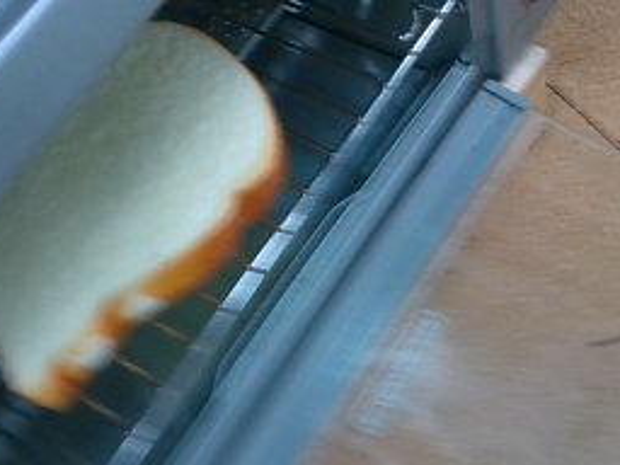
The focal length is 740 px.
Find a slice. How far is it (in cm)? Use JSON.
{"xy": [139, 197], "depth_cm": 26.4}
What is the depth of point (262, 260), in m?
0.27
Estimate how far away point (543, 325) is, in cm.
37.3
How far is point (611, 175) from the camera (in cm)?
39.8
